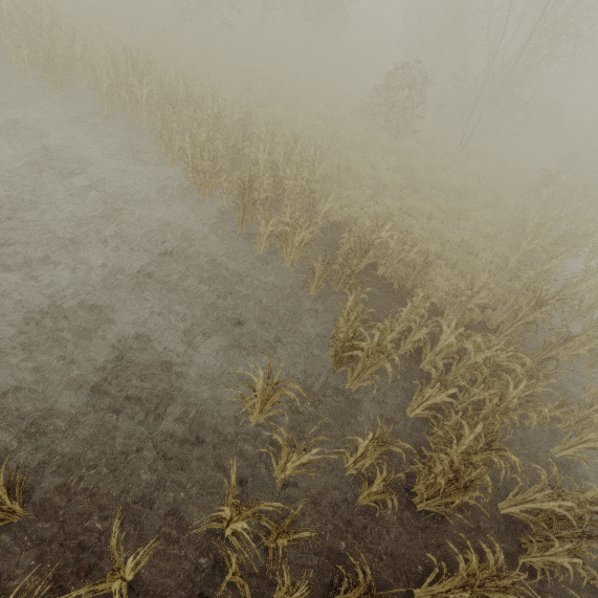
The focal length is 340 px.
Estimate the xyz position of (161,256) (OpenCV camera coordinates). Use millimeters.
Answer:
(-3232, -1013, 7933)

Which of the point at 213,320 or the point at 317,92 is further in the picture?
the point at 317,92

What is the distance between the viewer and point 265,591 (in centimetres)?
448

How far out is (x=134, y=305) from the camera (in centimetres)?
687

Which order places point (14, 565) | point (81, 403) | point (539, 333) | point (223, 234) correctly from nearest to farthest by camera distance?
point (14, 565), point (81, 403), point (223, 234), point (539, 333)

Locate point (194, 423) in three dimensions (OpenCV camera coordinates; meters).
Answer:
(-1.75, 2.09, 5.66)

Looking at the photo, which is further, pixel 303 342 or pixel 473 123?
pixel 473 123

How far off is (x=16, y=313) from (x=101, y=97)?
847cm

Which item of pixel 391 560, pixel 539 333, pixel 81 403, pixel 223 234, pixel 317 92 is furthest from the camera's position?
pixel 317 92

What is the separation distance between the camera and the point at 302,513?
518 cm

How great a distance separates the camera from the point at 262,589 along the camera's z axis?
448cm

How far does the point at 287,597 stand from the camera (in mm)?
3917

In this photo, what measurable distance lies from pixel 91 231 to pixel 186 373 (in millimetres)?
4375

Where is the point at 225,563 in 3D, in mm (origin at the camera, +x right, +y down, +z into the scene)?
(-989, 3572, 4562)

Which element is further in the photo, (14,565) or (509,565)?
(509,565)

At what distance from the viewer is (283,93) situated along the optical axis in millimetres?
16292

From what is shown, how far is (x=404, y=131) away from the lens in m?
16.5

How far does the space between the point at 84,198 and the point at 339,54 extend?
24.5 m

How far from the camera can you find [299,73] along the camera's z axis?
62.9ft

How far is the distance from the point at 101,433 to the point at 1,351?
2281mm

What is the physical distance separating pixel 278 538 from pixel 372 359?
3.05 meters

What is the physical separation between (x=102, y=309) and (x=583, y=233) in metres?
15.7

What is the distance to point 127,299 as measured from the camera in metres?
6.93
